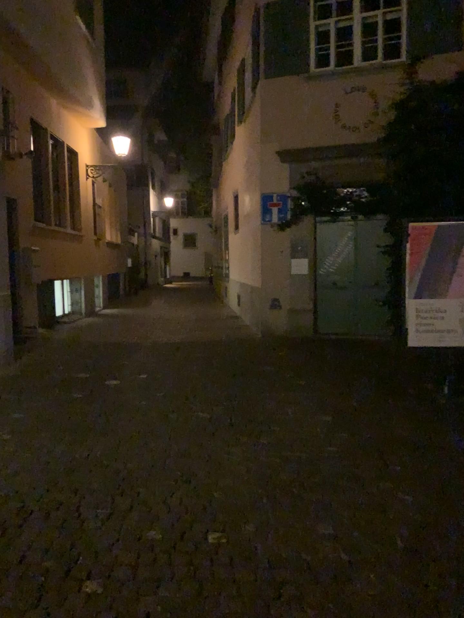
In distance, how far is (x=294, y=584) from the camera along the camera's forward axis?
2520 mm

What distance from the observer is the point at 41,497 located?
326 cm

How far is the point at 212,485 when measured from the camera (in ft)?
11.6

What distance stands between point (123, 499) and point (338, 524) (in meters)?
1.35

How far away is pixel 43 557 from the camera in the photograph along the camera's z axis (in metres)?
2.64

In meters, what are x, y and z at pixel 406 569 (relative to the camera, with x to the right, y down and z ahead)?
(0.90, 1.38, 2.65)

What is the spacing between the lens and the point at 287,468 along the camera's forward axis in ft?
12.6

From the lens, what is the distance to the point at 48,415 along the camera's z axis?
482cm

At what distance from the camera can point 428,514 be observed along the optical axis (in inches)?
127

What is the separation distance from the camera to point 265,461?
394 cm

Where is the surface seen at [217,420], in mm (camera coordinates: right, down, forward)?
(-127, 1109, 4840)

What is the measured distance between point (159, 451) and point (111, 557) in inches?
55.8

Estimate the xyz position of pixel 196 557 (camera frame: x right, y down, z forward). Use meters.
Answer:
(-0.18, 1.34, 2.69)

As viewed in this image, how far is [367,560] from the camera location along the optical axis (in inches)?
108
